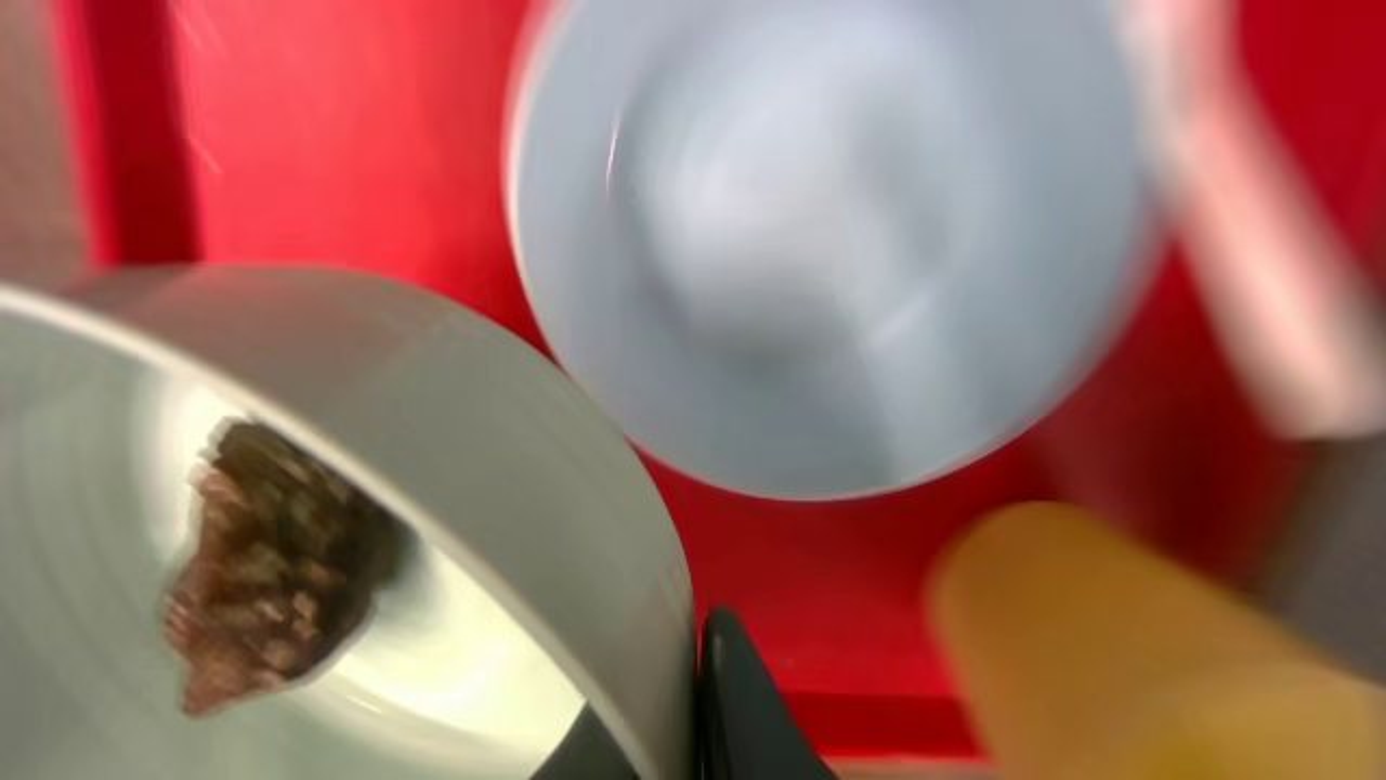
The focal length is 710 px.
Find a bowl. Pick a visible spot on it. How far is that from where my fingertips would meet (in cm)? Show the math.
Where the fingertips would meet: at (687, 641), depth ≈ 9.5 cm
Bowl: at (826, 183), depth ≈ 16.6 cm
Forward = object depth - fingertip depth = 16.6 - 9.5 = 7.1 cm
Right of the fingertips ≈ 3.2 cm
Down from the fingertips ≈ -8.3 cm
Straight-line distance = sqrt(forward^2 + right^2 + down^2) = sqrt(7.1^2 + 3.2^2 + (-8.3)^2) = 11.4 cm
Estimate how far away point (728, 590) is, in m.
0.208
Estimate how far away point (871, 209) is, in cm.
16.9
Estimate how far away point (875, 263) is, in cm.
17.4
